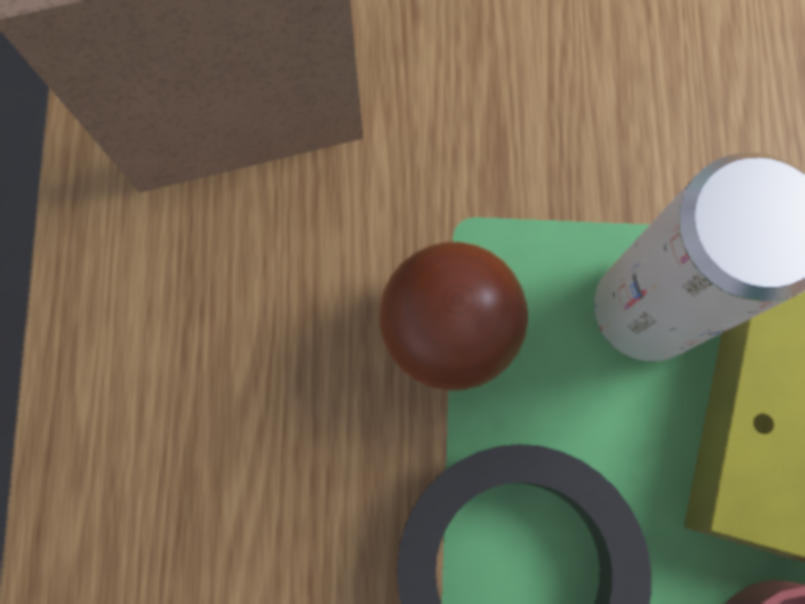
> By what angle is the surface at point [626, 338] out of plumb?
Approximately 0°
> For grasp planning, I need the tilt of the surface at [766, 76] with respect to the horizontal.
Approximately 0°
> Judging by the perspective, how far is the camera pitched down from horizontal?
Approximately 77°
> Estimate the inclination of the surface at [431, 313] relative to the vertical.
Approximately 68°
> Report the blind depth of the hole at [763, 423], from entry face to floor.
Approximately 0.7 centimeters
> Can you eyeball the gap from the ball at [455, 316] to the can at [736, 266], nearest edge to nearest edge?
Approximately 3.8 centimeters
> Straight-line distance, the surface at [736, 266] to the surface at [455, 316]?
Approximately 11.1 centimeters
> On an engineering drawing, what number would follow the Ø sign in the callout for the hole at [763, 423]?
Approximately 0.9 centimeters
